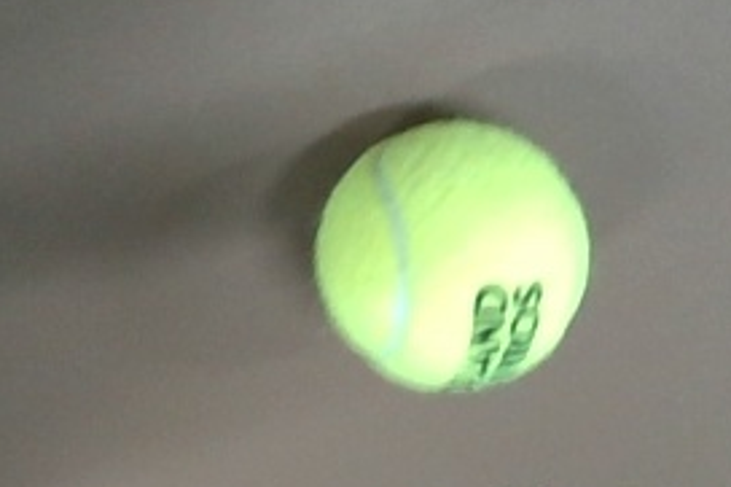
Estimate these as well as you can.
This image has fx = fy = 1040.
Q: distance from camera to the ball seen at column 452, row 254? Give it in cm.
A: About 24.4 centimetres.
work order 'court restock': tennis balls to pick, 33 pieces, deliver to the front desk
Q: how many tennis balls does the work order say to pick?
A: 33 pieces
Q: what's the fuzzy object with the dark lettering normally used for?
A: playing tennis
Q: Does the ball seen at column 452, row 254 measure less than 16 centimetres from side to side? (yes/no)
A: Yes.
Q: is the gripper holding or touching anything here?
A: no gripper in view
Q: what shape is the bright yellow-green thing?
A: round, like a sphere
